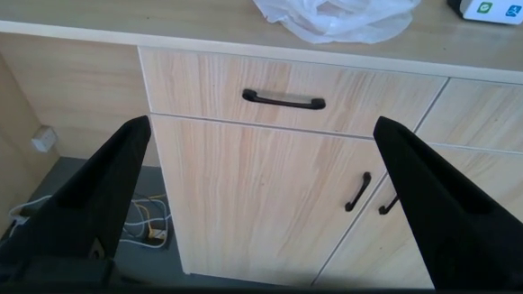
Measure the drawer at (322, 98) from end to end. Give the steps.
True span ≈ 42.7 cm
Edge pixels: (144, 79), (423, 109)
Apparent span = √((423 - 144)² + (109 - 79)²) = 281 px
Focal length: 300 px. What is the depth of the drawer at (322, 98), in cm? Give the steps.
Distance = focal length × true span / apparent span = 300 × 42.7 / 281 = 45.6 cm
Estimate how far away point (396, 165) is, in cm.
11.3
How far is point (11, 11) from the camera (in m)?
0.430
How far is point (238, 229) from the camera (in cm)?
76.4
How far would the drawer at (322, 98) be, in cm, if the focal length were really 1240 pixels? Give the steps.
Distance = focal length × true span / apparent span = 1240 × 42.7 / 281 = 188.4 cm
